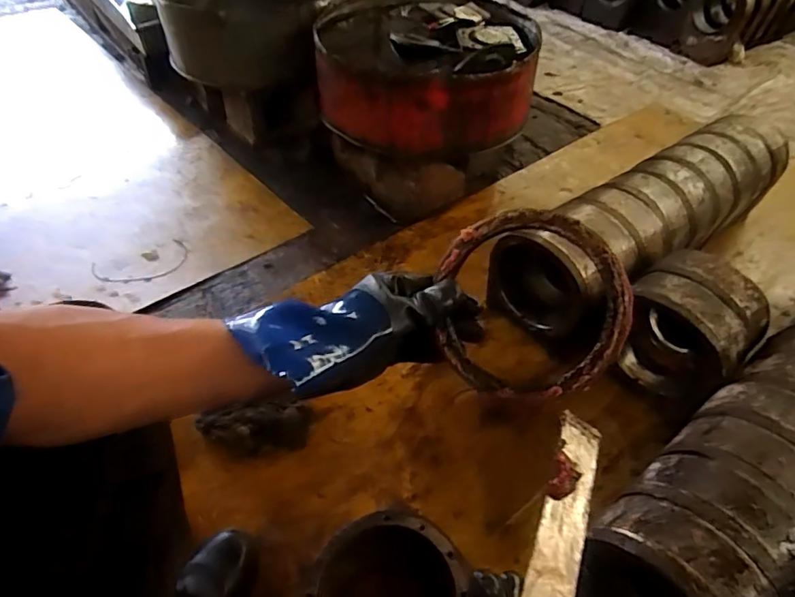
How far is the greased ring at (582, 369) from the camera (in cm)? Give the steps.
Opposite edges: (434, 278), (629, 278)
True size ≈ 16.1 cm
Apparent size = 629 − 434 = 195 px
Focal length ≈ 520 px
Depth = focal length × true size ÷ apparent size = 520 × 16.1 ÷ 195 = 42.9 cm
